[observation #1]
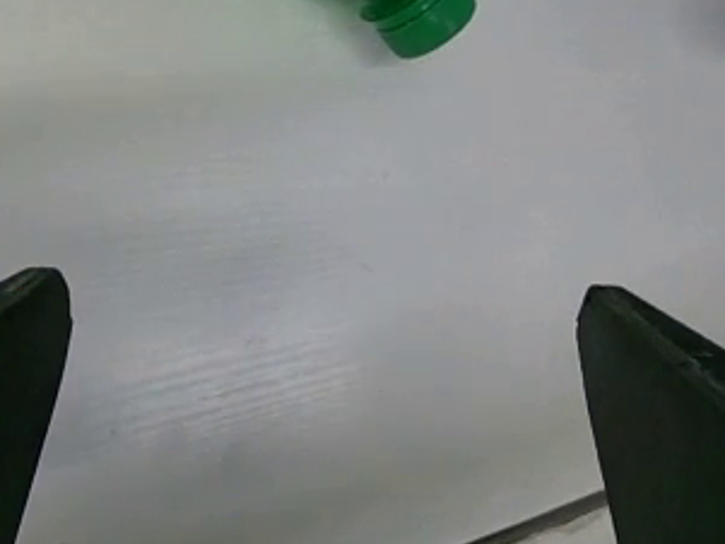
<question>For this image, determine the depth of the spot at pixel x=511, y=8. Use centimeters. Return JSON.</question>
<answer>{"value_cm": 33.3}</answer>
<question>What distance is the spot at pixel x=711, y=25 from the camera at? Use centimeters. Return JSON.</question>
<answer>{"value_cm": 39.5}</answer>
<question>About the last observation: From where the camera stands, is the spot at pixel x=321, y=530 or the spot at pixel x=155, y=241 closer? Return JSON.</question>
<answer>{"value": "spot at pixel x=155, y=241"}</answer>
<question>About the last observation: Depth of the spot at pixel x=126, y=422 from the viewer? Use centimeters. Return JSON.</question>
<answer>{"value_cm": 27.7}</answer>
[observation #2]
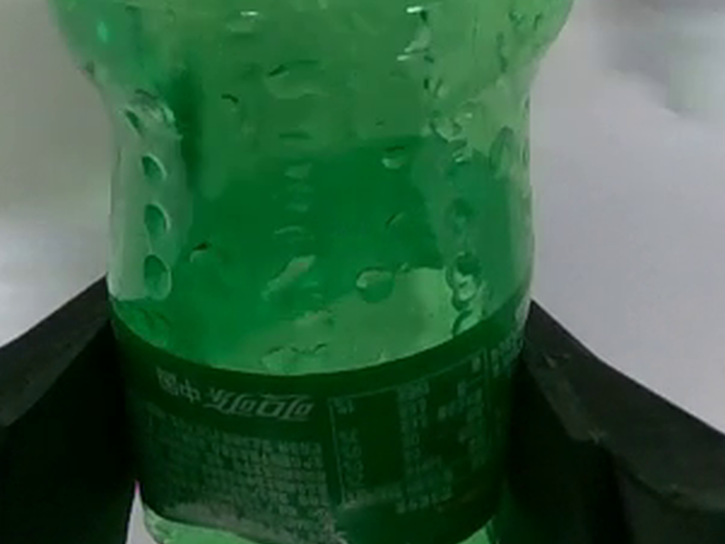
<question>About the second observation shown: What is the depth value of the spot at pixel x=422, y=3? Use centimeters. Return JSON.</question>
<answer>{"value_cm": 9.0}</answer>
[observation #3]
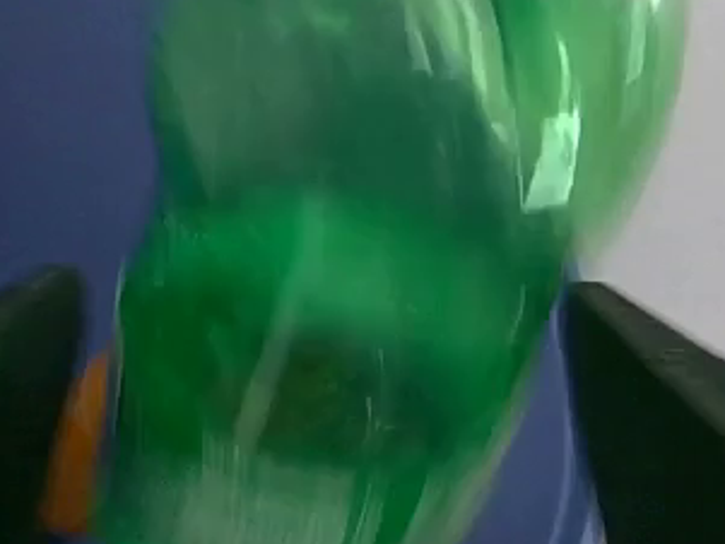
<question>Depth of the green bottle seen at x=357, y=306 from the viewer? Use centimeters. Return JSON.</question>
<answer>{"value_cm": 12.9}</answer>
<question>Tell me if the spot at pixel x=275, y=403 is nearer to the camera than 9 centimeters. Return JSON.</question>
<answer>{"value": false}</answer>
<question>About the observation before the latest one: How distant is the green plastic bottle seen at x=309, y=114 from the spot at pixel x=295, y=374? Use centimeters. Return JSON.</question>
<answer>{"value_cm": 2.9}</answer>
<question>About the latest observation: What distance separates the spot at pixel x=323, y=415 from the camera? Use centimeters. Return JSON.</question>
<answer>{"value_cm": 13.4}</answer>
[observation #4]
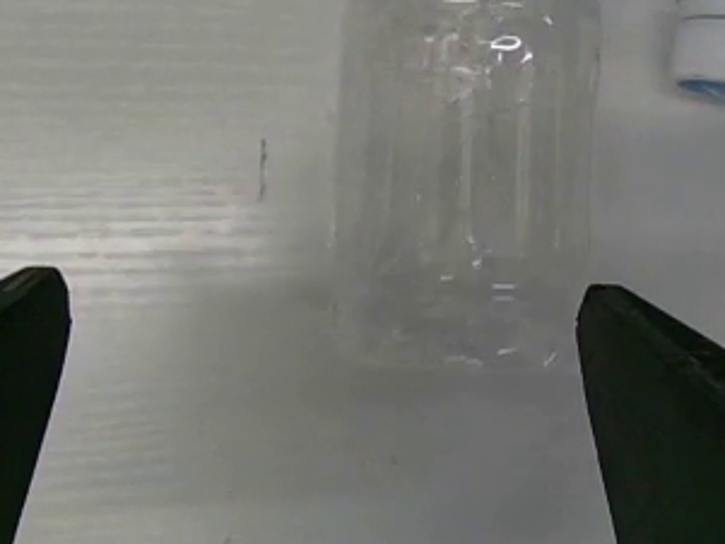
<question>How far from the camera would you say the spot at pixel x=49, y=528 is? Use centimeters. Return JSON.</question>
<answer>{"value_cm": 25.9}</answer>
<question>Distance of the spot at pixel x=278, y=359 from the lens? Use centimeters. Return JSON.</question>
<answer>{"value_cm": 26.0}</answer>
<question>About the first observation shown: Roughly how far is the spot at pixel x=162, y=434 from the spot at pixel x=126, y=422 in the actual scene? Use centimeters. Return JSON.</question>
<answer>{"value_cm": 1.2}</answer>
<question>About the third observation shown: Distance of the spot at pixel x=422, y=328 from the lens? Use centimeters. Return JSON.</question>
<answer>{"value_cm": 13.1}</answer>
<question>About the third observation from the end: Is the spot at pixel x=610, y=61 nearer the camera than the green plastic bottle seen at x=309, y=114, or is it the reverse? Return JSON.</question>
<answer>{"value": "green plastic bottle seen at x=309, y=114"}</answer>
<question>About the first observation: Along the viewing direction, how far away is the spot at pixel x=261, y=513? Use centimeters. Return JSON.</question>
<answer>{"value_cm": 30.7}</answer>
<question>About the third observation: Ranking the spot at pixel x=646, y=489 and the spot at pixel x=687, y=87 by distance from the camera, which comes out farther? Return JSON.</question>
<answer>{"value": "spot at pixel x=687, y=87"}</answer>
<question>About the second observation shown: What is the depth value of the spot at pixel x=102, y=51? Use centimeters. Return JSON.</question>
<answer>{"value_cm": 9.6}</answer>
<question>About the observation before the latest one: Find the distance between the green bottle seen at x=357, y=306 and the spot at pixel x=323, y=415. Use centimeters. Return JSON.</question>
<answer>{"value_cm": 1.7}</answer>
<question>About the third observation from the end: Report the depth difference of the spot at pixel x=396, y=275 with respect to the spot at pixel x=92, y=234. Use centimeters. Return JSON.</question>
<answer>{"value_cm": -7.6}</answer>
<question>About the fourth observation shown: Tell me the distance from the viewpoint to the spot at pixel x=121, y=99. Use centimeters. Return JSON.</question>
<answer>{"value_cm": 25.5}</answer>
